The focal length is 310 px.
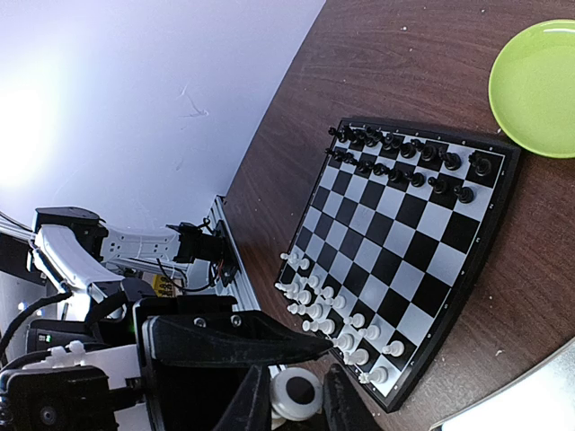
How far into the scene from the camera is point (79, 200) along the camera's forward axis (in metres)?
0.743

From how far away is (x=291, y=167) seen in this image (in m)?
0.565

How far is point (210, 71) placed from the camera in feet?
2.276

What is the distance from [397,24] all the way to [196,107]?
53.0 centimetres

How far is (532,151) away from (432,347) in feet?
0.634

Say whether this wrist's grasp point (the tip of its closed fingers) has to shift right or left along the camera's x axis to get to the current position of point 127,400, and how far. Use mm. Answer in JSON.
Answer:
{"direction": "left", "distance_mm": 79}

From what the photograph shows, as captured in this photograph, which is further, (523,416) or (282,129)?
(282,129)

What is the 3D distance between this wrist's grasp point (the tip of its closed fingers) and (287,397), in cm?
1.5

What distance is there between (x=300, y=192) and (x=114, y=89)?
547mm

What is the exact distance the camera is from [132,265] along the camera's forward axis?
2.817ft

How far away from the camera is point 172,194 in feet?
2.737

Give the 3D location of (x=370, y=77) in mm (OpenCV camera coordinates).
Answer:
(123, -211, 433)

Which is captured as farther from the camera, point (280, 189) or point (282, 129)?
point (282, 129)

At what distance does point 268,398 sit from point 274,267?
45.0 cm

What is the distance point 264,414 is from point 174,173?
819mm

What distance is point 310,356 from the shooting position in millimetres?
95

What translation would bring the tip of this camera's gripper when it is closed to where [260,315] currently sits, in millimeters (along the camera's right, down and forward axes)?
(-18, -1, 62)

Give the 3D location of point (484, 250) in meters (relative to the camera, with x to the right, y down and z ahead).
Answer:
(0.165, 0.032, 0.224)

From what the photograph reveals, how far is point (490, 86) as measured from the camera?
0.240 meters

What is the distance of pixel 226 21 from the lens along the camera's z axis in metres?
0.639

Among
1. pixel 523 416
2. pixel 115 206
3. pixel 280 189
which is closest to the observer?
pixel 523 416

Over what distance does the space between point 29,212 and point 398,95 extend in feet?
3.352

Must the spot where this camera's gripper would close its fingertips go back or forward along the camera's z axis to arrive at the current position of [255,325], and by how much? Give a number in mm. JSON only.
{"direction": "forward", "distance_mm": 58}

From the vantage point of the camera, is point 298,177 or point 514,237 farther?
point 298,177

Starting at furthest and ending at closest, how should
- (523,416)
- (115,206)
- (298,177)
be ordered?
1. (115,206)
2. (298,177)
3. (523,416)

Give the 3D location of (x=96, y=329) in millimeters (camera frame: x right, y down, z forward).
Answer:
(-150, 90, 189)

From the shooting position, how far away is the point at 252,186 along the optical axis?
0.689 m
